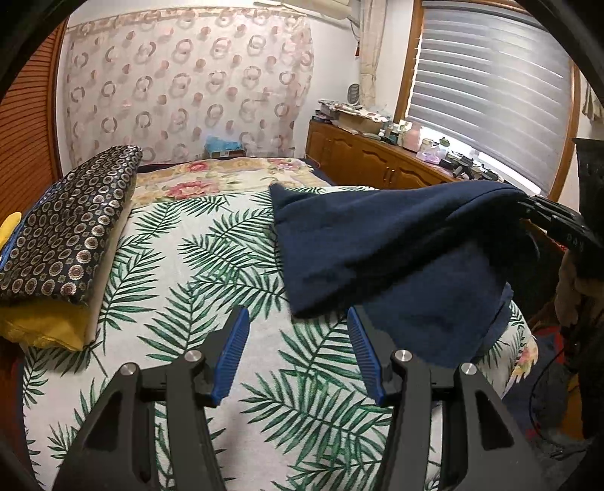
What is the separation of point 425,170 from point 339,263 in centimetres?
132.1

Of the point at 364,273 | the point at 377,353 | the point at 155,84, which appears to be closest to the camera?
the point at 377,353

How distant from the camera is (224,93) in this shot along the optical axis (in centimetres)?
156.8

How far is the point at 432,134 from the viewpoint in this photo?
1405 millimetres

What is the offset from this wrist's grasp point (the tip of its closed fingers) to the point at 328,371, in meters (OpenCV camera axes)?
(0.025, 0.069, 0.050)

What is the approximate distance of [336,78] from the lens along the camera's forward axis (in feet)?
6.18

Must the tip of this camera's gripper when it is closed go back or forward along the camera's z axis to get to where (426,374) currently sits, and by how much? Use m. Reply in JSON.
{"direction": "back", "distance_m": 0.068}

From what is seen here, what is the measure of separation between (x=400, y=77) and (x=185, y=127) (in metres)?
1.90

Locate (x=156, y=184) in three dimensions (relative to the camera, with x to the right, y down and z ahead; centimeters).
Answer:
(-74.6, -34.9, 101.3)

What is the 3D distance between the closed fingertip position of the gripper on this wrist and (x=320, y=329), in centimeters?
9.6

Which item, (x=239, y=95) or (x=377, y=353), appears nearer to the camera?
(x=377, y=353)

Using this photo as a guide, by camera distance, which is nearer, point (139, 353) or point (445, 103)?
point (139, 353)

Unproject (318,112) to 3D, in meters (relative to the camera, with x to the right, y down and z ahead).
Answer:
(0.185, -1.377, 2.016)

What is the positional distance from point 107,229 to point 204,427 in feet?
0.76

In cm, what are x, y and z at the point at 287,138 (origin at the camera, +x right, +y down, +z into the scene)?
(-11.9, -108.8, 205.6)

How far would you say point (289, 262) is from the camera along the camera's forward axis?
26.0 centimetres

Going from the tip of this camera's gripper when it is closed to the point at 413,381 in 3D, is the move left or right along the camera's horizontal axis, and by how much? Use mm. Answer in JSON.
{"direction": "right", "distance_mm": 38}

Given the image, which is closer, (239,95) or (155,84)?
(155,84)

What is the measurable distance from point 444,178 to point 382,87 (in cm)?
122.8

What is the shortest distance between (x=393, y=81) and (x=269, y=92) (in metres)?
1.12

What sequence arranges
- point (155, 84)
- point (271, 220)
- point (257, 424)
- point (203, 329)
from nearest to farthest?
point (257, 424)
point (203, 329)
point (271, 220)
point (155, 84)

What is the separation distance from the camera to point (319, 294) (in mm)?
222

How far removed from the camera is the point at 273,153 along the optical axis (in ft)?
6.87

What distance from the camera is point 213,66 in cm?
135.8

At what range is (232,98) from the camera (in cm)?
162.7

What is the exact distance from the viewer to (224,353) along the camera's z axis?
3.18 inches

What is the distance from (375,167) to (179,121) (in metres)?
1.61
